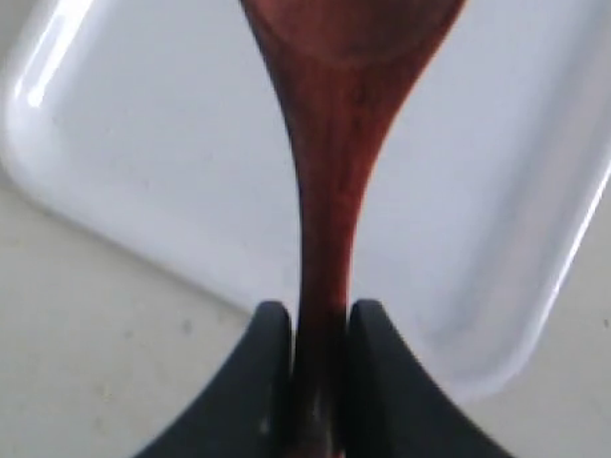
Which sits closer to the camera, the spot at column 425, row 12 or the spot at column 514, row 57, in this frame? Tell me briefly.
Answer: Should be the spot at column 425, row 12.
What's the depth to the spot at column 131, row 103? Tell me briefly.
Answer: Roughly 22 centimeters.
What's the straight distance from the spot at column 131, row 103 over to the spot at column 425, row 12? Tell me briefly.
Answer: ~15 centimeters
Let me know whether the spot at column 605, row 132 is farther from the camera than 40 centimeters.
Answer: No.
